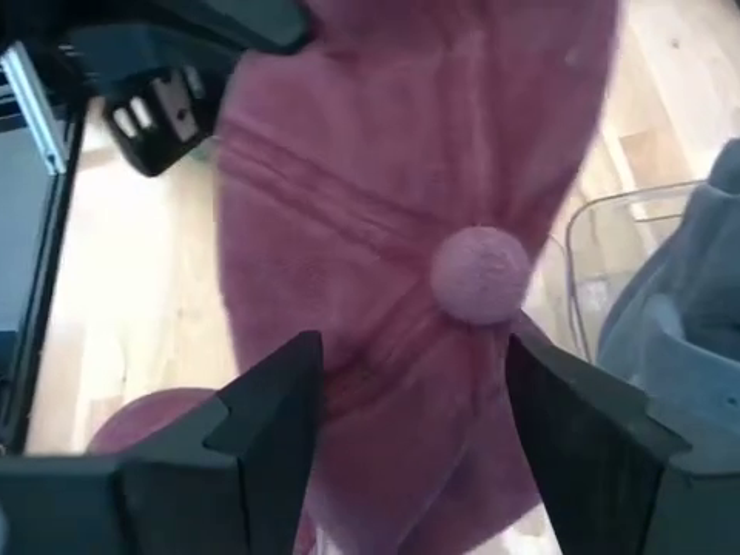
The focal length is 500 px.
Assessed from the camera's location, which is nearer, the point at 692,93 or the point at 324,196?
the point at 324,196

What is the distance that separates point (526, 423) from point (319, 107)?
8.9 centimetres

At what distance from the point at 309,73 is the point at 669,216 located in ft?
1.29

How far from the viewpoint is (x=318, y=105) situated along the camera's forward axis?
0.419 feet

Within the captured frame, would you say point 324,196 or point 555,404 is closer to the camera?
point 555,404

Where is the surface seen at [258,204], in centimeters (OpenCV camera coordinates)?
(-2.9, -1.9, 13.0)

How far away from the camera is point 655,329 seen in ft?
0.72

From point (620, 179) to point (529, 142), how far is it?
37.5 cm

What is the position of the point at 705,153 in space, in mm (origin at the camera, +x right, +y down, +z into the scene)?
(293, -108, 433)

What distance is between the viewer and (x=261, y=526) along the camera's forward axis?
6.4 centimetres

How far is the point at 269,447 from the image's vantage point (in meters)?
0.07

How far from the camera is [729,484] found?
5.1 cm

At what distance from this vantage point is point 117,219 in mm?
537

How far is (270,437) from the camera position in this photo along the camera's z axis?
0.07 m

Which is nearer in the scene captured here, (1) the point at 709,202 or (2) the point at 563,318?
(1) the point at 709,202

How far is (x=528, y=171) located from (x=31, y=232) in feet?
2.00

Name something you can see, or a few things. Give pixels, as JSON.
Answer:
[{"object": "top button", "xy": [480, 276]}]

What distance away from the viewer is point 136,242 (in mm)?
519
